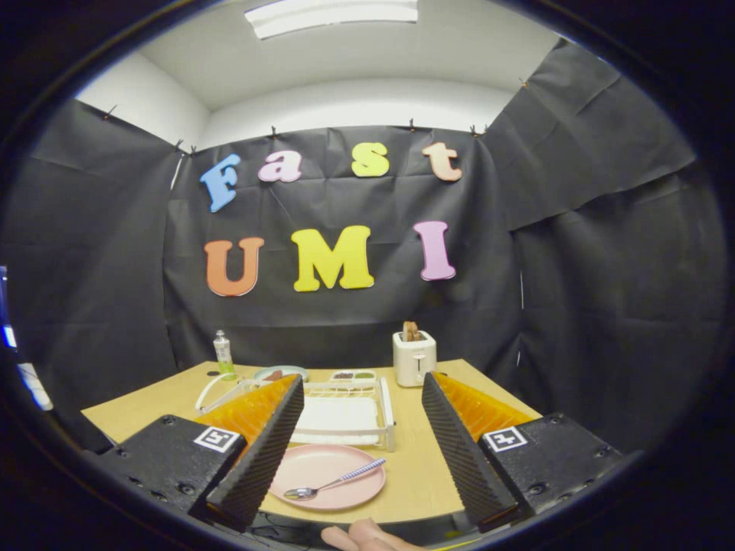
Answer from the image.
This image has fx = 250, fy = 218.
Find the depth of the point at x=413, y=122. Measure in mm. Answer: About 1091 mm from the camera.
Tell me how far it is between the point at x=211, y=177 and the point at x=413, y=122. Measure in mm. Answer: I get 1121 mm.
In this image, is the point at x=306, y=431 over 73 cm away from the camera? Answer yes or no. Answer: no
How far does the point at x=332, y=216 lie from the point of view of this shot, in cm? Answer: Approximately 99.6 cm.
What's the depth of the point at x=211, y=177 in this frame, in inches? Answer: Its depth is about 37.9 in.
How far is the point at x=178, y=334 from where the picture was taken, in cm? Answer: 86.7 cm.
